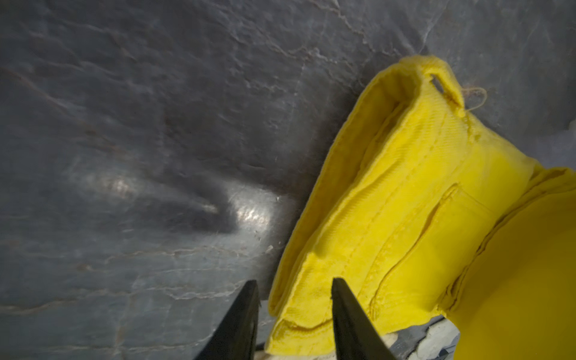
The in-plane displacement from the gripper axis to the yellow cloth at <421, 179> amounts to 7.0 cm to the right and 3.9 cm up.
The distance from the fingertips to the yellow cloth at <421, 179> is 8.6 cm.
